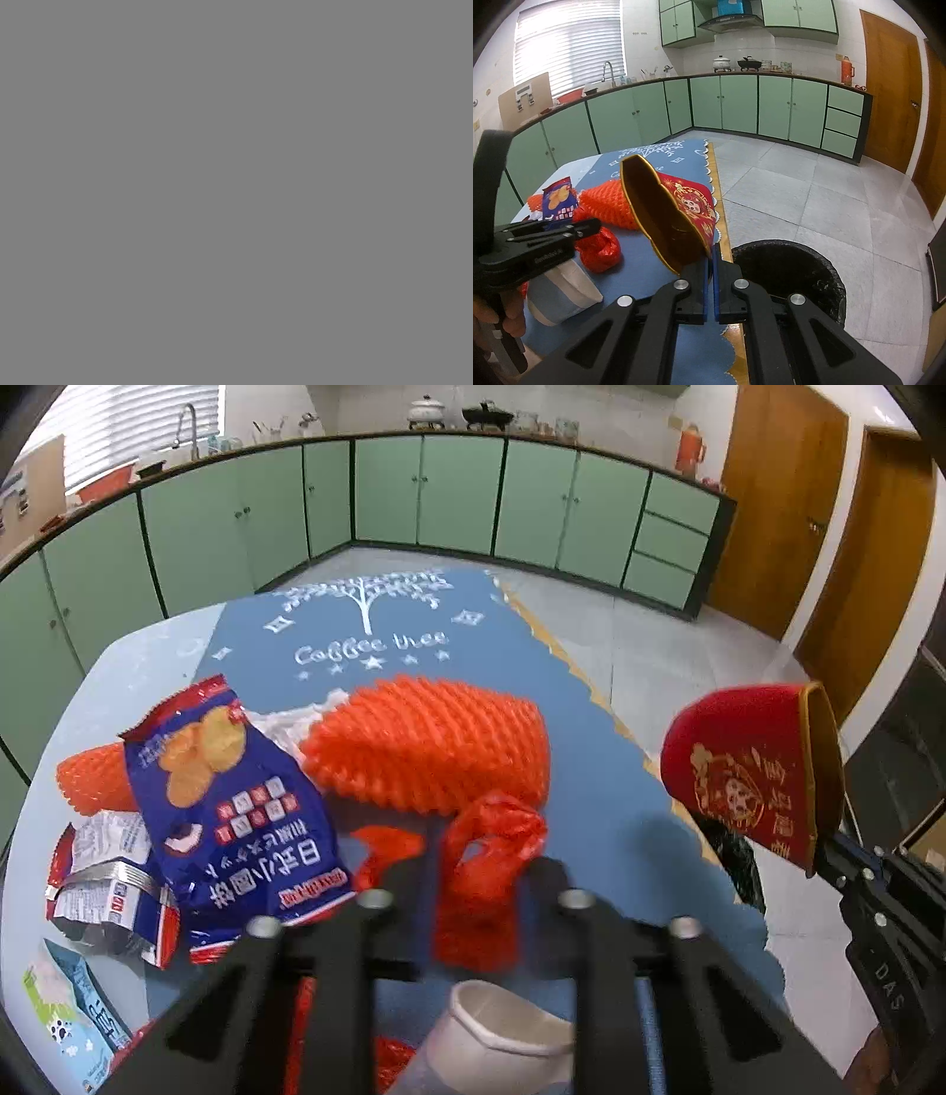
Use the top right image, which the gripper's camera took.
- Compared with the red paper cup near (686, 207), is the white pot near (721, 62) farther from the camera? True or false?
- True
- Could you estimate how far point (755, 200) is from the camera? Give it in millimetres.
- 1098 mm
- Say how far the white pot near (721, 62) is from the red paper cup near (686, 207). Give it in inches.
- 97.0 in
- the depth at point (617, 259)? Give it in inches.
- 7.3 in
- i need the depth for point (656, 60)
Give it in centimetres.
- 196.7 cm
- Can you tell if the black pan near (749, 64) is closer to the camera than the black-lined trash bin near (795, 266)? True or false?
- False
